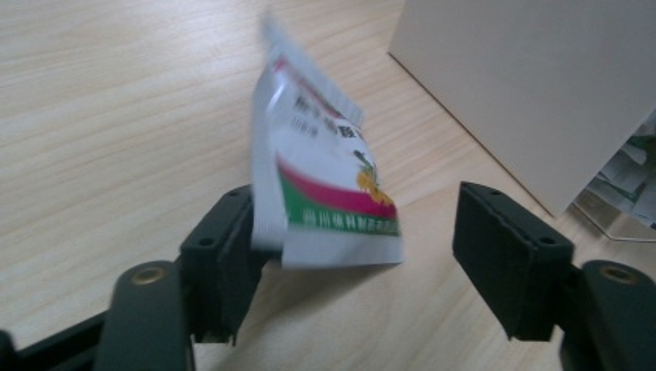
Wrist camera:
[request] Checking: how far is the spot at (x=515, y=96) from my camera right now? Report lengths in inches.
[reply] 5.6 in
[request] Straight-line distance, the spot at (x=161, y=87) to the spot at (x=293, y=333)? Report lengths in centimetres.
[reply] 11.8 cm
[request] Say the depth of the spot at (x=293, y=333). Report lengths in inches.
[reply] 4.3 in
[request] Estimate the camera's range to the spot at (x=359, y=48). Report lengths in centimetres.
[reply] 19.1 cm
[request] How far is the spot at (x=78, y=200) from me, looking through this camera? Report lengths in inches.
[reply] 4.6 in
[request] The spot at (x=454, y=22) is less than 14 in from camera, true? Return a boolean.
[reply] true
